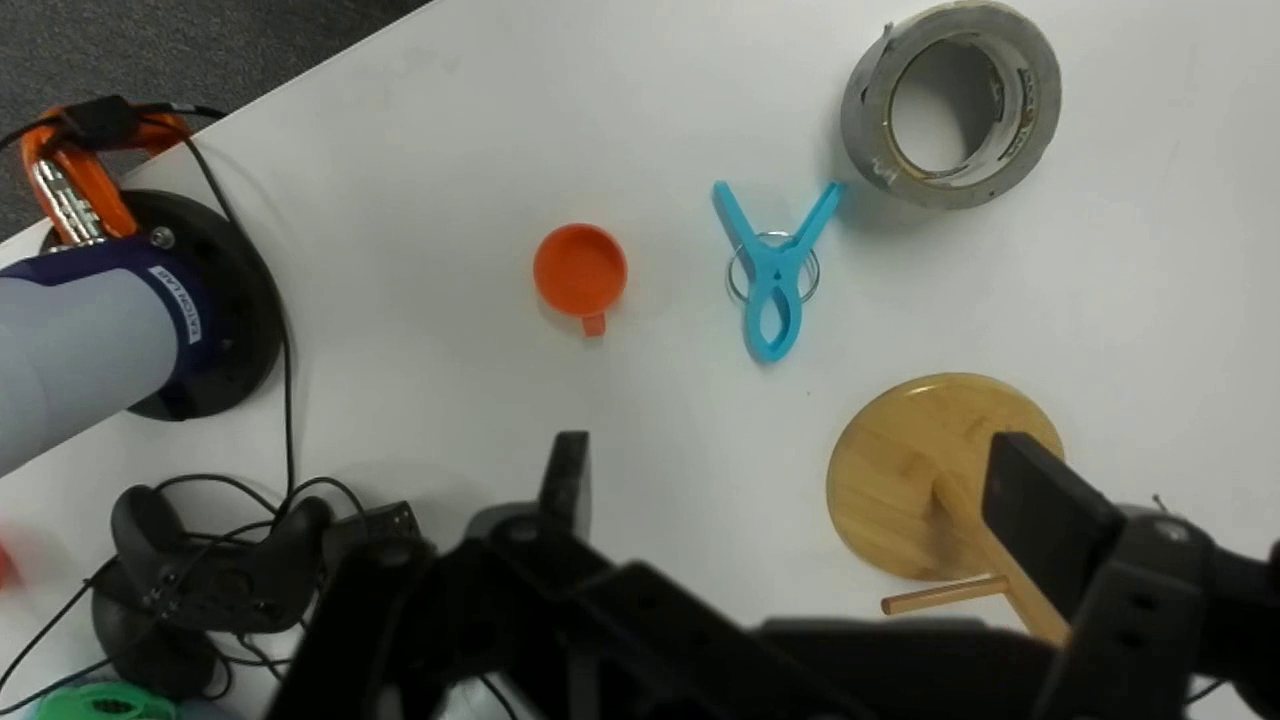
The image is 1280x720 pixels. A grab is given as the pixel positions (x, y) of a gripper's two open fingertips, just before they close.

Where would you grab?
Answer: [[523, 244], [638, 292]]

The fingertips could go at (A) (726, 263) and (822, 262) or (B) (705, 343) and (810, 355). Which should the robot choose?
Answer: A

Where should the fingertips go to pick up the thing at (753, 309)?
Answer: [[733, 271], [813, 273]]

